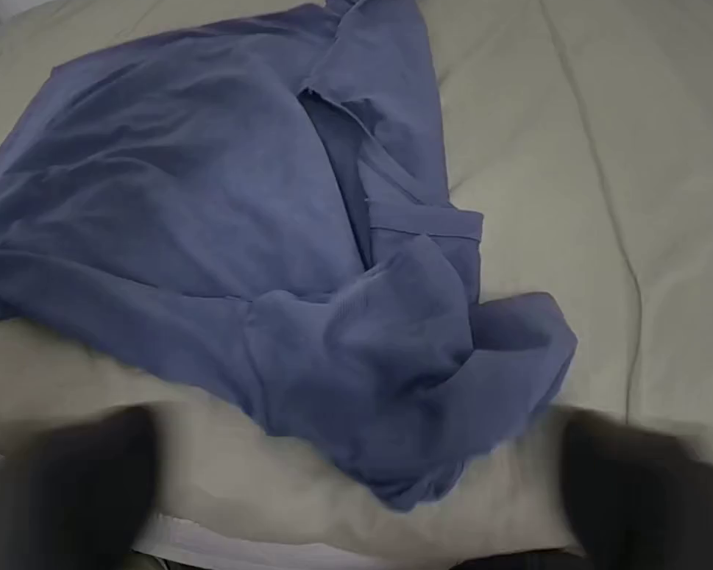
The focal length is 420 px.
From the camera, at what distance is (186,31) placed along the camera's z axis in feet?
1.480

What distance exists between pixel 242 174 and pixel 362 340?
16.3cm

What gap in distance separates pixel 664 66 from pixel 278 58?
450 mm

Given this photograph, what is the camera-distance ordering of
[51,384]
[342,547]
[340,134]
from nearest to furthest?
[342,547], [51,384], [340,134]

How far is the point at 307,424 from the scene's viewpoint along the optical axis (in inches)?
7.62

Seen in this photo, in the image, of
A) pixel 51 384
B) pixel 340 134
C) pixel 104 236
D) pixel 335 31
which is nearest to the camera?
pixel 51 384

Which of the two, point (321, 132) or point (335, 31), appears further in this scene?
point (335, 31)

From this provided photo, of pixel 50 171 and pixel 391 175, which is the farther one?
pixel 50 171

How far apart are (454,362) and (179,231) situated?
0.656ft

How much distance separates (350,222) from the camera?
0.269 m

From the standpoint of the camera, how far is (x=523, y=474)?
0.186 m

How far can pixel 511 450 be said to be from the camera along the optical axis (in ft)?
0.631

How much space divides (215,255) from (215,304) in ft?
0.132

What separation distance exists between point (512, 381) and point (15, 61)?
3.184 ft

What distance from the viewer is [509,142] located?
0.305 metres

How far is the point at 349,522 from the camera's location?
18.5 centimetres

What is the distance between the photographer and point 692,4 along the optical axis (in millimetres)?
447

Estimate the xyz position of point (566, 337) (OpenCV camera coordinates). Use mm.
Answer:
(105, 29, 193)

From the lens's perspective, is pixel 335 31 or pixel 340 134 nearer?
pixel 340 134

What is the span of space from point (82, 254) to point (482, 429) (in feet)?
0.924

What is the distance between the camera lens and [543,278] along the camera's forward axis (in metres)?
0.241

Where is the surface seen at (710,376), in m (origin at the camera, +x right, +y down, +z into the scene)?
(0.213, 0.065, 0.192)

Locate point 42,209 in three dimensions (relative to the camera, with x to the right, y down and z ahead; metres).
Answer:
(-0.271, -0.055, 0.290)
